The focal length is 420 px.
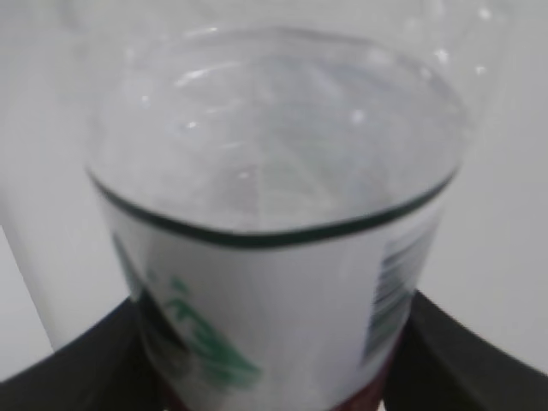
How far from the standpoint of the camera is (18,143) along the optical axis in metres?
0.54

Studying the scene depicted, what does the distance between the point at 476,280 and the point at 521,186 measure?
0.09 metres

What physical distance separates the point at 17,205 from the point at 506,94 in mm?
579

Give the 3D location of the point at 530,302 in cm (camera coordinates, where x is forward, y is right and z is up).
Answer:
(35.1, 21.1, -9.4)

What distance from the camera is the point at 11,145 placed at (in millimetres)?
537

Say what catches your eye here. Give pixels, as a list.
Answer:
- bottle [274, 282]

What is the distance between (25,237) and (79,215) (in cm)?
8.6

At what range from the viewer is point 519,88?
1.185ft

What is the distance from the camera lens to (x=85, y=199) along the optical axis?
20.90 inches

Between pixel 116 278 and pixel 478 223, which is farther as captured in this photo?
pixel 116 278

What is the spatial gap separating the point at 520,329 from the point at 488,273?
5.0cm

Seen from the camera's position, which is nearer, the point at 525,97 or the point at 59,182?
the point at 525,97

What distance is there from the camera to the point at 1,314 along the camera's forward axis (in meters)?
0.46

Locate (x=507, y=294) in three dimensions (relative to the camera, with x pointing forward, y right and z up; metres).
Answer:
(0.356, 0.194, -0.089)

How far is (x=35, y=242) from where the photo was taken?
54.4cm

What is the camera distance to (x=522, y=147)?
14.05 inches

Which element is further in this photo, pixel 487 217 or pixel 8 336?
pixel 8 336

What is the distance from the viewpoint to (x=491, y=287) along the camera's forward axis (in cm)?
35.9
